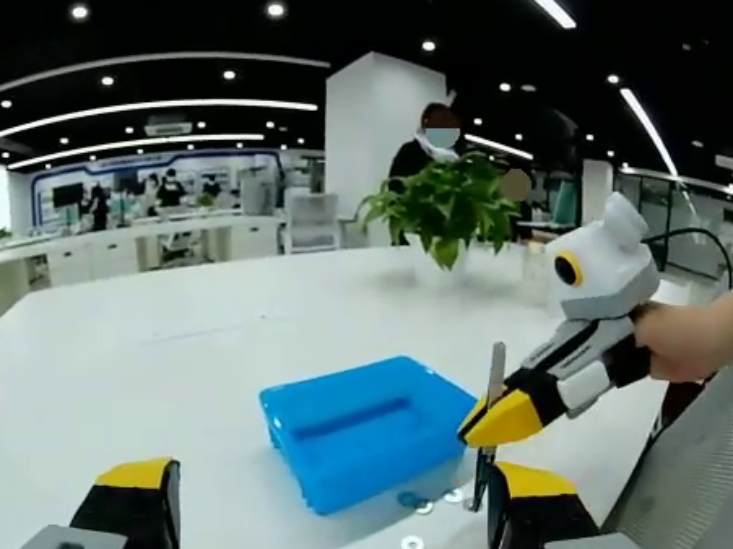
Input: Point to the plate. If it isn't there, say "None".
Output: None
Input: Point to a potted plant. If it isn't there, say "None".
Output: [441, 202]
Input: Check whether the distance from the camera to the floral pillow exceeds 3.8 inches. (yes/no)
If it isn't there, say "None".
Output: None
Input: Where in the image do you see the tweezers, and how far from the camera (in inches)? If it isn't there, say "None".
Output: [496, 389], 8 inches
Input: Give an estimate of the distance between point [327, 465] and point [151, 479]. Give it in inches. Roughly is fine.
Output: 8 inches
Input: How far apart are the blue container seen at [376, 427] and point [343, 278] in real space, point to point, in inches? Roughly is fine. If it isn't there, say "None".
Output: 24 inches
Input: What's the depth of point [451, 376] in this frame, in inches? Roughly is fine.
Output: 17 inches
